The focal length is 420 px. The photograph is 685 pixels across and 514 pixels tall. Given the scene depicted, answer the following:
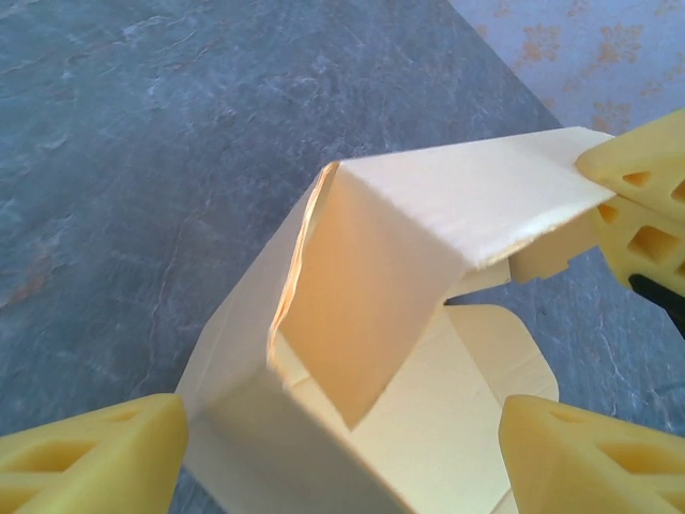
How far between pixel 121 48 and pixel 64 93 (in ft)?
0.161

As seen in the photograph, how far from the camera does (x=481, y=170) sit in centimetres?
10.7

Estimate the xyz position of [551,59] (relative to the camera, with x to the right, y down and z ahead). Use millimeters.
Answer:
(288, -267, 560)

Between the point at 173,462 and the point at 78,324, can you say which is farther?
the point at 78,324

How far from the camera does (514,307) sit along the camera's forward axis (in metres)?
0.310

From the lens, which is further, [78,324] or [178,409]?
[78,324]

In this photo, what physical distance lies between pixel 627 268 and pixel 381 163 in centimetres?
8.9

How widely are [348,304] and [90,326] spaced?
0.121m

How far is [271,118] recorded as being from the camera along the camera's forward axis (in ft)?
0.872

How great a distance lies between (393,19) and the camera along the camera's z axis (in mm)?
438

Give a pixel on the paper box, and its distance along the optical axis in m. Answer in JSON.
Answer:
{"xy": [375, 311], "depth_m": 0.082}

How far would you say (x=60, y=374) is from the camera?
14.6 centimetres

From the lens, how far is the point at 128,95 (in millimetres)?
216

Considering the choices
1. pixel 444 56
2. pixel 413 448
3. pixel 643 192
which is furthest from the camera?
pixel 444 56

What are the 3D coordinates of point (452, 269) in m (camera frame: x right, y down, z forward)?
(0.020, 0.002, 0.073)

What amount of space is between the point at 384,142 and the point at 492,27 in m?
0.386

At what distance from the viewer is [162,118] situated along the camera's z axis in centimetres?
22.1

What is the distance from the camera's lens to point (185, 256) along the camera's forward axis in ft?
0.629
